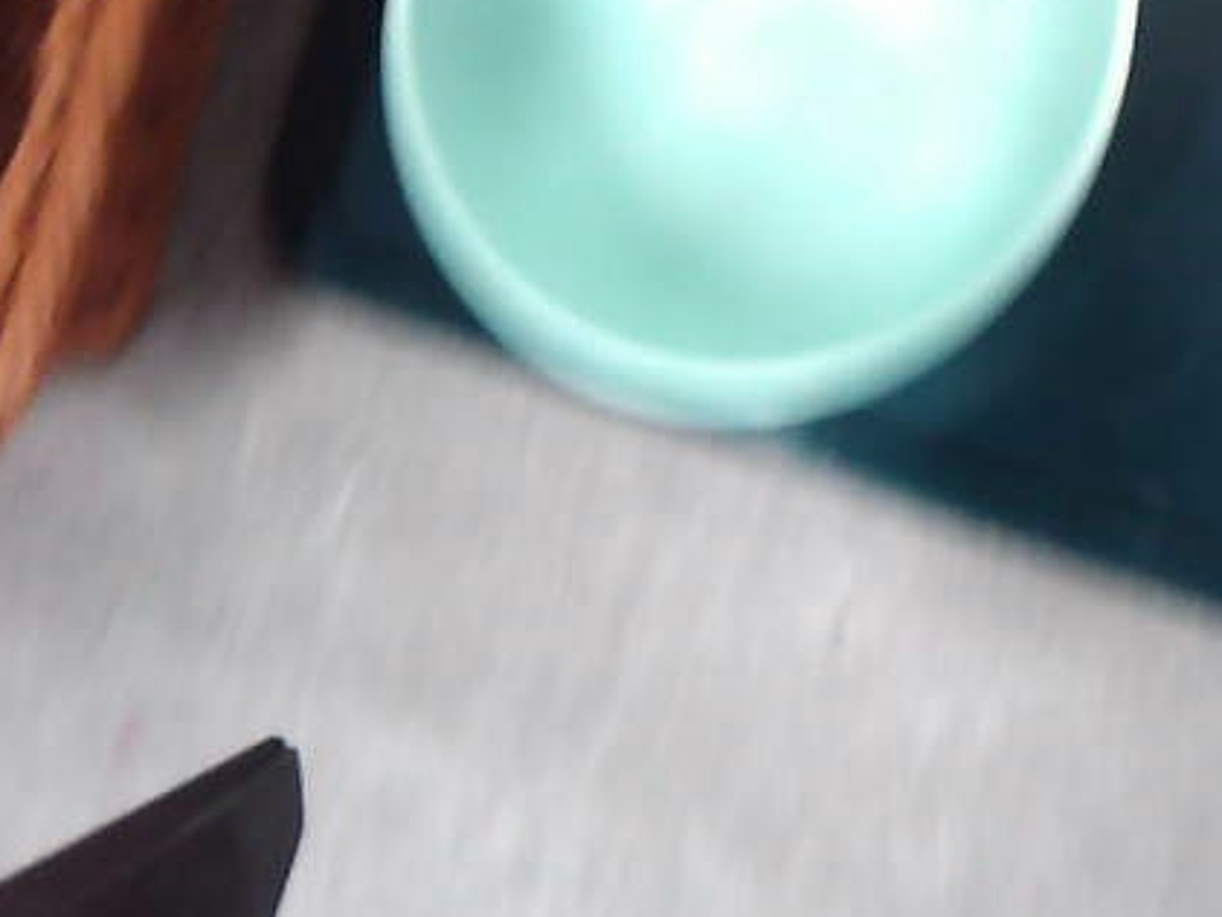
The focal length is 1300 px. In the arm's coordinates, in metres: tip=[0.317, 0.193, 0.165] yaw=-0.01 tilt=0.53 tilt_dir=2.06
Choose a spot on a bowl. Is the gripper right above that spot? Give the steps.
Bowl: pixel (759, 76)
Where the gripper would land: (965, 679)
Error right in the image ≈ -0.038 m
Error up in the image ≈ 0.116 m
Image right, in the arm's axes = (cos(yaw), sin(yaw)) = (cos(-0.01), sin(-0.01)) = (1.000, -0.010)
Image up, in the arm's axes = (-sin(yaw), cos(yaw)) = (0.010, 1.000)
Move = error right × image right + error up × image up = -0.038 × (1.000, -0.010) + 0.116 × (0.010, 1.000) = (-0.037, 0.116) m
New position = tip + move = (0.317, 0.193) + (-0.037, 0.116) = (0.280, 0.309) m
Length of the move = √((-0.037)² + 0.116²) = 0.122 m
Lined up (within 0.02 m)? 0.122 ≥ 0.02, so no
